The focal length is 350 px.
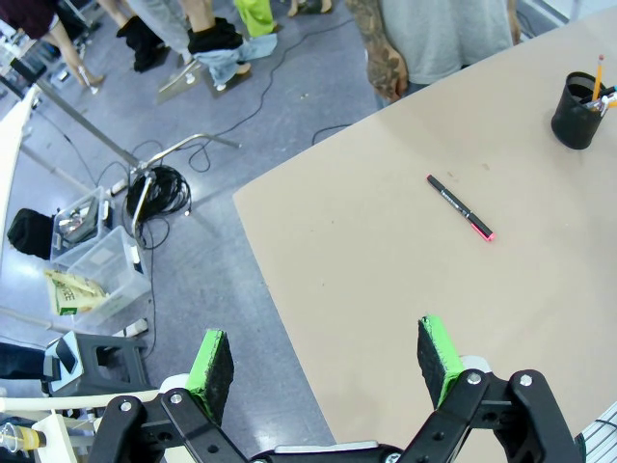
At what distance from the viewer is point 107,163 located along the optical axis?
2.197 metres

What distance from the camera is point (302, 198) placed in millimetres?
545

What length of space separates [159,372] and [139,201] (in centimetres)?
91.0

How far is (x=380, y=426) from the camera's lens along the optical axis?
393mm

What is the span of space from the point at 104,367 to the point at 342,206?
5.728 ft

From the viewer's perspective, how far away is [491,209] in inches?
17.71

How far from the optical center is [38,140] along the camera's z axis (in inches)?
112.26

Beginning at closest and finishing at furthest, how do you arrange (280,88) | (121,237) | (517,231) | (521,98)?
(517,231), (521,98), (121,237), (280,88)

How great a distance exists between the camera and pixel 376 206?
504 mm

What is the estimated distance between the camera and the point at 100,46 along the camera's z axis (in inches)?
120.53

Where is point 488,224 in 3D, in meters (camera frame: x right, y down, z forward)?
(0.251, -0.017, 0.444)

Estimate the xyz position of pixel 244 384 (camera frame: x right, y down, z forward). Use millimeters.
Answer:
(-269, 624, 1368)

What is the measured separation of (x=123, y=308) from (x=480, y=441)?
1826 millimetres

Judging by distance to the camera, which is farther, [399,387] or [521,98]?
[521,98]

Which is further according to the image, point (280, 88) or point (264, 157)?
point (280, 88)

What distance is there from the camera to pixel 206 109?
6.603 feet

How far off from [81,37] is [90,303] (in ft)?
12.147

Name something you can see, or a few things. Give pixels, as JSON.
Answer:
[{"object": "holder", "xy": [576, 99]}]
